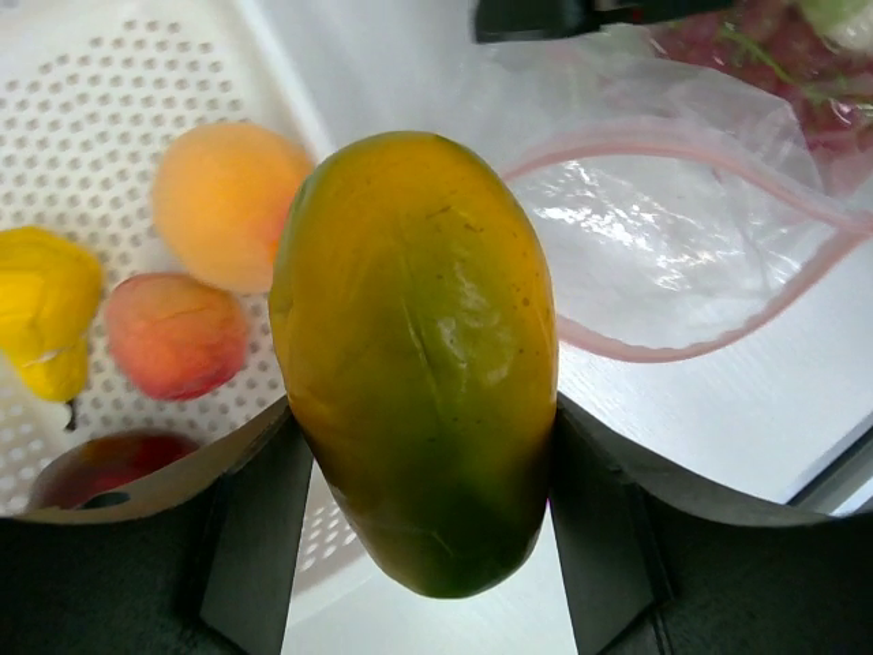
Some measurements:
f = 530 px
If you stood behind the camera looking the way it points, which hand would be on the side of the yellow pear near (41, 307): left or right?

left

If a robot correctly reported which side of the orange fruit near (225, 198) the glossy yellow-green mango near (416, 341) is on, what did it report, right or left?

right

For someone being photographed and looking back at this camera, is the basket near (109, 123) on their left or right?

right

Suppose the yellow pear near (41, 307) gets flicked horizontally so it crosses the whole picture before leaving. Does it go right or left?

right

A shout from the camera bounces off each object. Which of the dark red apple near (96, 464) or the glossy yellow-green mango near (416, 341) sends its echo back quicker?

the glossy yellow-green mango

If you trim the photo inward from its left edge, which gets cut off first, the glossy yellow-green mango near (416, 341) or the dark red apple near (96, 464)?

the dark red apple

